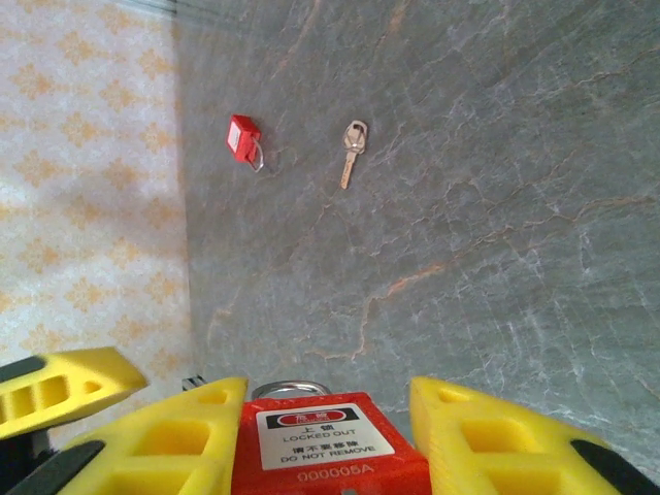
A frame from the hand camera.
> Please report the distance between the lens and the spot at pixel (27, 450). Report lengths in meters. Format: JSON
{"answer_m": 0.186}
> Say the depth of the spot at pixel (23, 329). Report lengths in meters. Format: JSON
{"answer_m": 0.636}
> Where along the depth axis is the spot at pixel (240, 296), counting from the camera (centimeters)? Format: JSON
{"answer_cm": 51.2}
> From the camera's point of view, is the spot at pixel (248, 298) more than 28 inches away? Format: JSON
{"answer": false}
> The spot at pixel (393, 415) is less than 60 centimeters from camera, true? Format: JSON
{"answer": true}
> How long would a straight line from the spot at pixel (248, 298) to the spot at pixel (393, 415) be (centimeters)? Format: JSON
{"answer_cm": 26.1}
